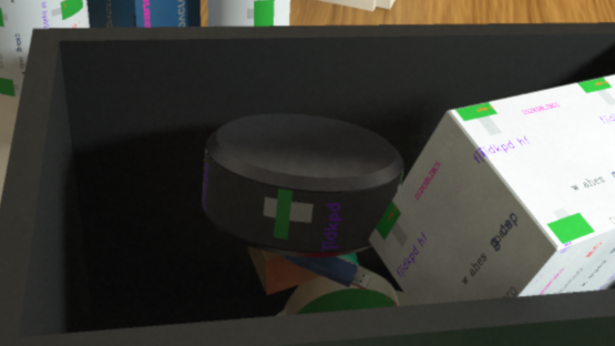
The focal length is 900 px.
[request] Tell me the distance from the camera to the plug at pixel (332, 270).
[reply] 39.7cm
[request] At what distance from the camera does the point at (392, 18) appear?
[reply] 81.7cm
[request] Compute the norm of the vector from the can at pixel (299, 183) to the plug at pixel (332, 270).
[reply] 6.1cm
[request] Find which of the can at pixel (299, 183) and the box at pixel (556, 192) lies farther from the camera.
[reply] the can
